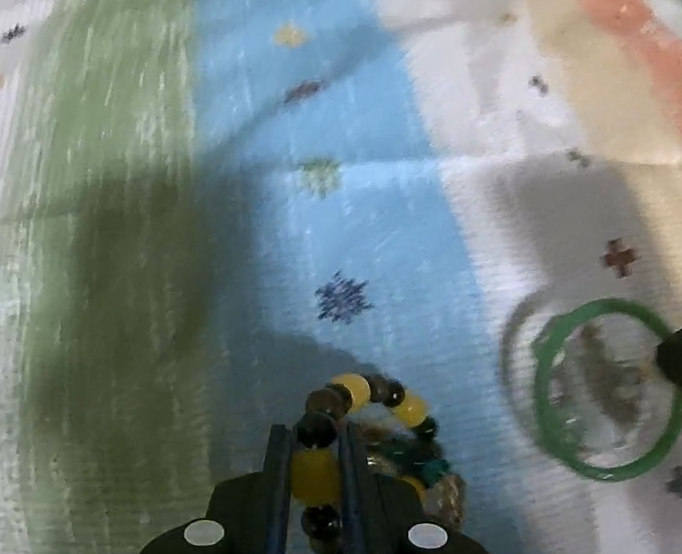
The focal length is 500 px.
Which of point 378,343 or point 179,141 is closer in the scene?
point 378,343

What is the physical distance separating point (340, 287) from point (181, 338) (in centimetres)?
6.8

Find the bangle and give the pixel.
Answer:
(604, 394)

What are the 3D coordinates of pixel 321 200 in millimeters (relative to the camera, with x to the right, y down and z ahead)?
(-8, -34, 221)

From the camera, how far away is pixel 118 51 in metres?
0.253

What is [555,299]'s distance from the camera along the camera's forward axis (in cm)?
21.1

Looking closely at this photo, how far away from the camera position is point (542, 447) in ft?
0.603

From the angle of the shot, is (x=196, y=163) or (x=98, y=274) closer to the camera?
(x=98, y=274)

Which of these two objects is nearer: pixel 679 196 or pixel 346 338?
pixel 346 338

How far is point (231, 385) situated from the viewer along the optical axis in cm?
18.4

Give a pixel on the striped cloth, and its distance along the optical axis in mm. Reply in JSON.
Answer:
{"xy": [145, 193], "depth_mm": 216}

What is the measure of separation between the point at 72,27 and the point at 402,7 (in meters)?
0.216

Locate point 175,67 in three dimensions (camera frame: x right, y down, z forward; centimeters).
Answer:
(-9.1, -12.0, 25.1)

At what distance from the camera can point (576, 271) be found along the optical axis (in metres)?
0.218

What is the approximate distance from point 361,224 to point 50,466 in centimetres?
16.6

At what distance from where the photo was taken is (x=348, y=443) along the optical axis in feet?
0.363

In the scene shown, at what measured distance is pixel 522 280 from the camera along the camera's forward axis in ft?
0.700

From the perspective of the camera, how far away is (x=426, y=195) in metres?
0.227

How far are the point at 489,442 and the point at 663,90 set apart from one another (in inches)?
11.80
